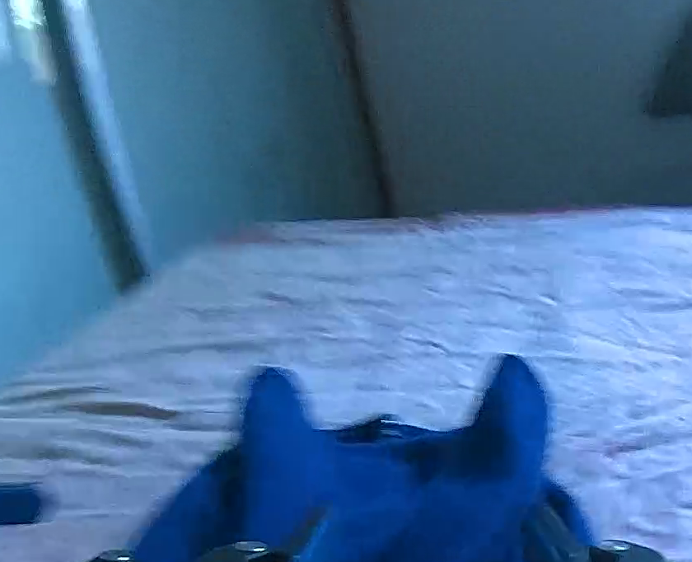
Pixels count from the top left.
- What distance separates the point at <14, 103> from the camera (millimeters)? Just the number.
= 893
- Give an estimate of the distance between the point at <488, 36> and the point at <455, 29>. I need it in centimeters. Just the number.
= 8.9
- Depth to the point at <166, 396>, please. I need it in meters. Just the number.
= 0.461
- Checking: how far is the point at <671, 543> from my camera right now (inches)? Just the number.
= 8.4
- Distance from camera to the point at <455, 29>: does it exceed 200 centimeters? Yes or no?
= No.
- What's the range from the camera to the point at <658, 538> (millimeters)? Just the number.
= 217
